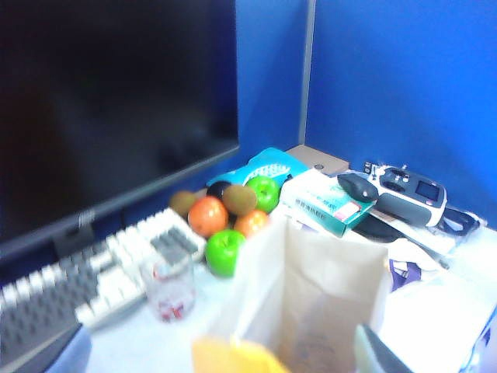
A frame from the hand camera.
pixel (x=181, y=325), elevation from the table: 0.000 m
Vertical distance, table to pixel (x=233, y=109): 0.249 m
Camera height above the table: 0.494 m
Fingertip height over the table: 0.410 m
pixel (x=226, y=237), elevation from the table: 0.064 m
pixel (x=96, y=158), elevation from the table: 0.254 m
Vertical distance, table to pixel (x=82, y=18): 0.428 m
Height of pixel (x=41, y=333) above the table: 0.041 m
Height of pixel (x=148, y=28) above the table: 0.406 m
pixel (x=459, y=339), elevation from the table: 0.000 m
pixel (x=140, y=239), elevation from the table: 0.047 m
